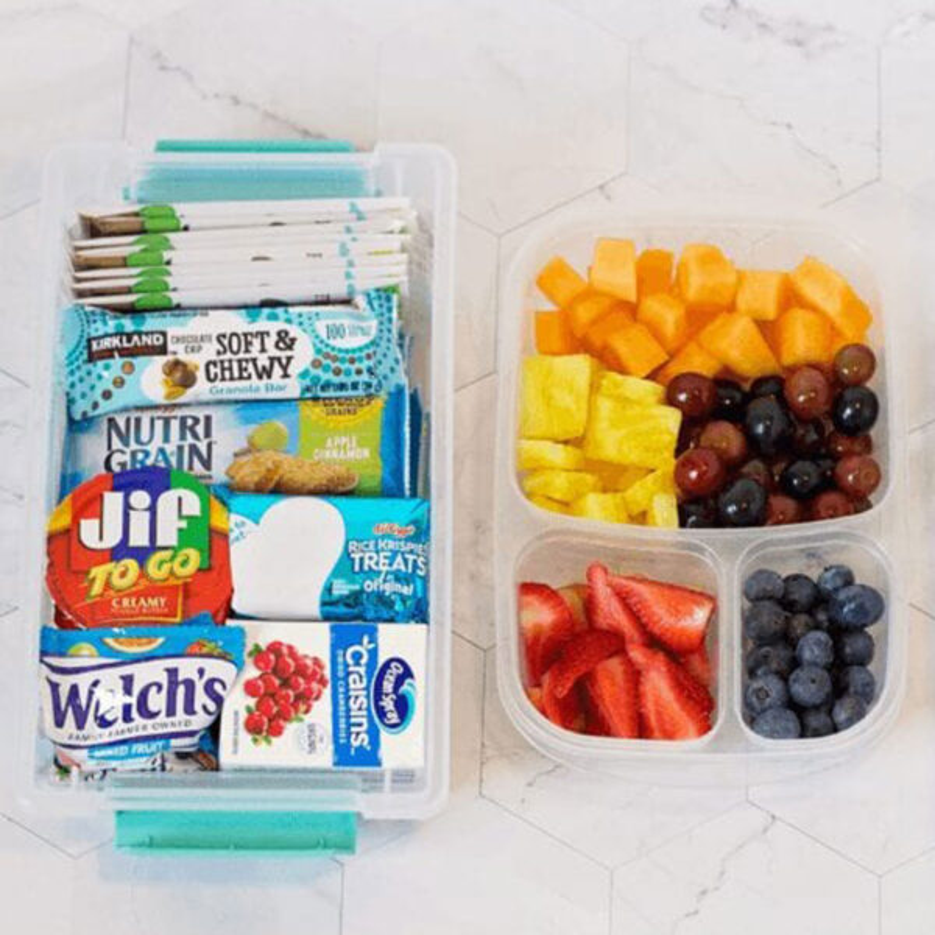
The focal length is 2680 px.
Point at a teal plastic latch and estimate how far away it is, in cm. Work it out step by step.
Location: (237, 832)
Endpoints: (119, 832), (356, 836)
Apparent span = sqrt((356 - 119)^2 + (836 - 832)^2) = 237 px
Physical span ≈ 9.5 cm
Distance = focal length * physical span / apparent span = 2680 * 9.5 / 237 = 107.4 cm
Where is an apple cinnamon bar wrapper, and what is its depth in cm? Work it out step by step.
Location: (256, 444)
Endpoints: (69, 444), (409, 444)
Apparent span = 409 - 69 = 340 px
Physical span ≈ 13.8 cm
Distance = focal length * physical span / apparent span = 2680 * 13.8 / 340 = 108.8 cm
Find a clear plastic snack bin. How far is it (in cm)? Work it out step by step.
Location: (430, 368)
Endpoints: (225, 848), (275, 144)
Apparent span = sqrt((275 - 225)^2 + (848 - 144)^2) = 706 px
Physical span ≈ 28.3 cm
Distance = focal length * physical span / apparent span = 2680 * 28.3 / 706 = 107.4 cm
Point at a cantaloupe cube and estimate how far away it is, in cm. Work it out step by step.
Location: (829, 296)
Endpoints: (797, 267), (865, 329)
Apparent span = sqrt((865 - 797)^2 + (329 - 267)^2) = 92 px
Physical span ≈ 3.9 cm
Distance = focal length * physical span / apparent span = 2680 * 3.9 / 92 = 113.6 cm
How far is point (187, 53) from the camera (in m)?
1.196
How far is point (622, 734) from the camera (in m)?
1.080
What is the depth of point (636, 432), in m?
1.103
